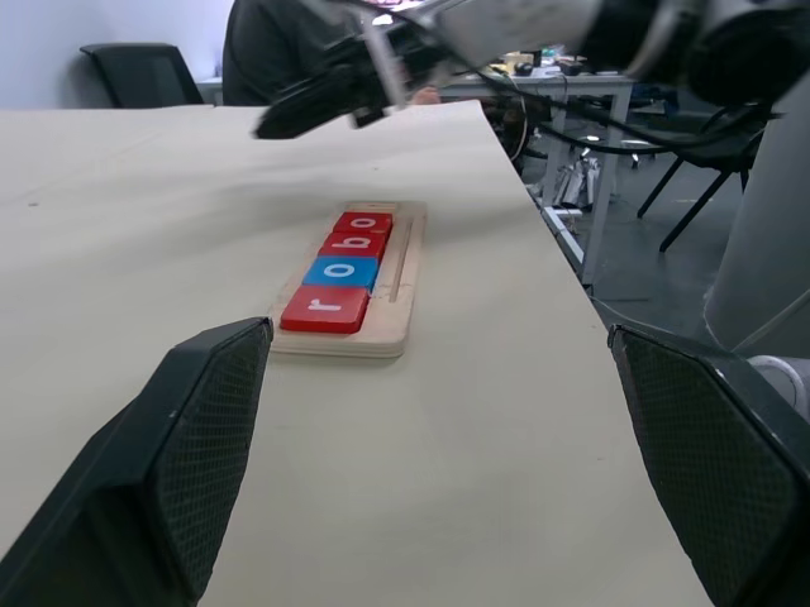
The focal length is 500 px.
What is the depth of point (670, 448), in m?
0.080
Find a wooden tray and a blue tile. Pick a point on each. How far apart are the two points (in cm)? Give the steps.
Wooden tray: pixel (381, 338), depth ≈ 18.9 cm
Blue tile: pixel (330, 271), depth ≈ 22.9 cm
Difference across the image ≈ 3.8 cm
Depth difference = 22.9 - 18.9 = 4.0 cm
Straight-line distance = √(difference across the image² + depth difference²) = √(3.8² + 4.0²) = 5.5 cm
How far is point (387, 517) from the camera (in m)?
0.126
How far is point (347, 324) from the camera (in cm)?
19.1
